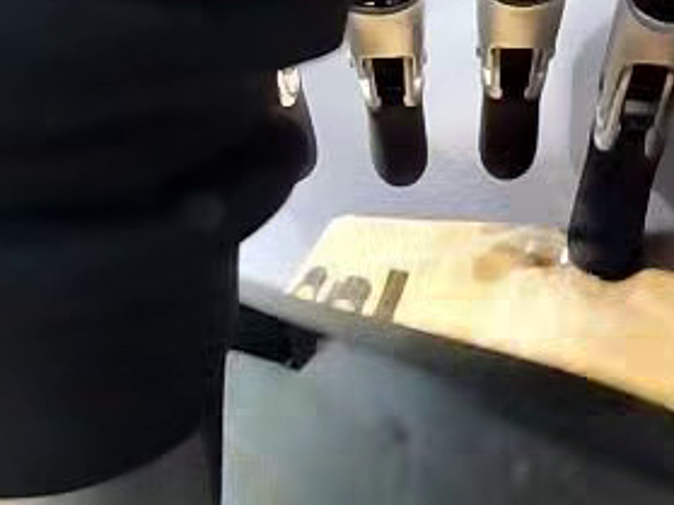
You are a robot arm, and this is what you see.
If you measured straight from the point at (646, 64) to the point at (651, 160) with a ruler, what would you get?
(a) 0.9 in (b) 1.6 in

a

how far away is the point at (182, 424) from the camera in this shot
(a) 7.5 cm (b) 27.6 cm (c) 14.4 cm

a

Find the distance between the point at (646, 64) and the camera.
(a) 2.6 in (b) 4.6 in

b

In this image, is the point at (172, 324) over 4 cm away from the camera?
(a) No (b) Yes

b

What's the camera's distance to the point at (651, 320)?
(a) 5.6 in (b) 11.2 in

a

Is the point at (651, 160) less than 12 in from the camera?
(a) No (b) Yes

b

